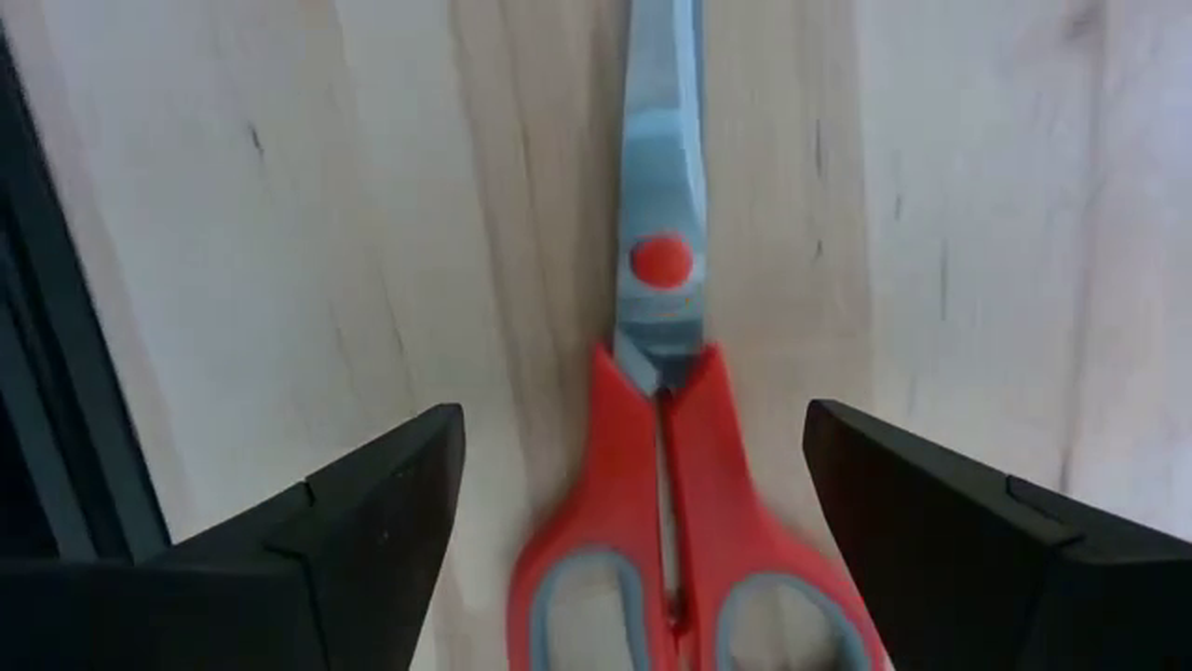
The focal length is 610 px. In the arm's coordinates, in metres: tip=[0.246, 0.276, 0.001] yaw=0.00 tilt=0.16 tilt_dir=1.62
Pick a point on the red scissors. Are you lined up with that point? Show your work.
Red scissors: pixel (660, 366)
Spot straight below the gripper: (651, 432)
Offset right in the picture ≈ 0.001 m
Offset up in the picture ≈ 0.012 m
Picture right, in the arm's axes = (cos(yaw), sin(yaw)) = (cos(0.00), sin(0.00)) = (1.000, 0.000)
Picture up, in the arm's axes = (-sin(yaw), cos(yaw)) = (0.000, 1.000)
Move = offset right × picture right + offset up × picture up = 0.001 × (1.000, 0.000) + 0.012 × (0.000, 1.000) = (0.001, 0.012) m
New position = tip + move = (0.246, 0.276) + (0.001, 0.012) = (0.247, 0.288) m
Distance to move = √(0.001² + 0.012²) = 0.012 m
Lined up (within 0.02 m)? 0.012 < 0.02, so yes
